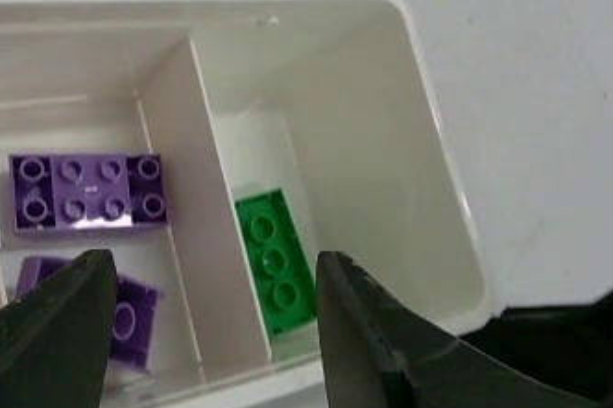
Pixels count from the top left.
### Tell me: left or right, which way does the purple printed lego seen at (84, 191) have to move in this photo to be in line with the gripper?
[A] left [B] right
[B]

### Do the gripper's fingertips sit within 14cm of the white tray seen at (292, 89), measured in a straight line?
[A] Yes [B] No
[B]

### State whether the purple printed lego seen at (84, 191) lies to the right or left of the green lego seen at (283, 283) as seen in the image.
[A] right [B] left
[B]

### Assuming the green lego seen at (283, 283) stays put, should the purple printed lego seen at (84, 191) be carried down or up in the picture to reach it?
[A] up [B] down
[B]

